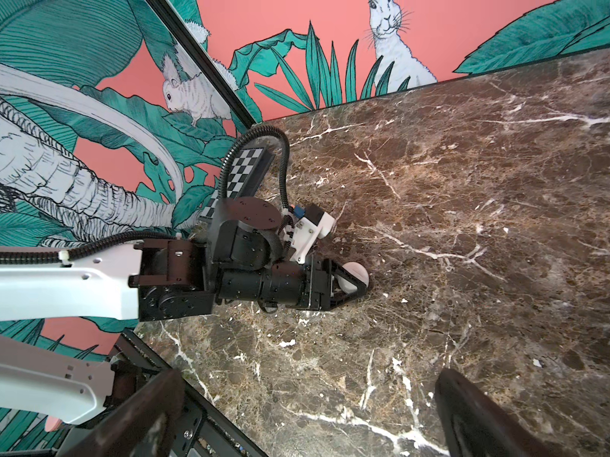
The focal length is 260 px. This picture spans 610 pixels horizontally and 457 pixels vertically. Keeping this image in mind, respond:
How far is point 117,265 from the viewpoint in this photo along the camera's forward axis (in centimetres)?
24.9

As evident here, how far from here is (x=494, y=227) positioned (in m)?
0.36

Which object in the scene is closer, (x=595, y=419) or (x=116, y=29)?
(x=595, y=419)

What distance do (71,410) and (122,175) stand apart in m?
0.53

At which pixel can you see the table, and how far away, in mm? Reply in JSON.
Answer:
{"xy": [499, 237], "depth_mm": 350}

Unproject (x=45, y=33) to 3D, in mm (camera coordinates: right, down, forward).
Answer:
(-537, -378, 548)

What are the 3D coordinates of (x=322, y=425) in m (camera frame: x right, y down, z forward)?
(0.024, 0.253, 0.342)

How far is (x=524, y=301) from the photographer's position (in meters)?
0.30

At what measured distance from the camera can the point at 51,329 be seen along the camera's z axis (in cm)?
58.5

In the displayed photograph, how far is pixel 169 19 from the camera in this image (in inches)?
28.60

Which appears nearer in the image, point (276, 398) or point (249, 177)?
point (276, 398)

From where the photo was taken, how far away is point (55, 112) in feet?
1.86

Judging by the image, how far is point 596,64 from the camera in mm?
404

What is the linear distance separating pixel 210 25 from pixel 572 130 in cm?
82.9

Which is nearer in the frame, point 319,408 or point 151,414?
point 151,414

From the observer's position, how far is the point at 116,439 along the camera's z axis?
0.205ft

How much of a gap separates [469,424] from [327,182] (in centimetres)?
52.9

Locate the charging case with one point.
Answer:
(356,271)

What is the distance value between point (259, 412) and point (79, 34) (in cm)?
82.6
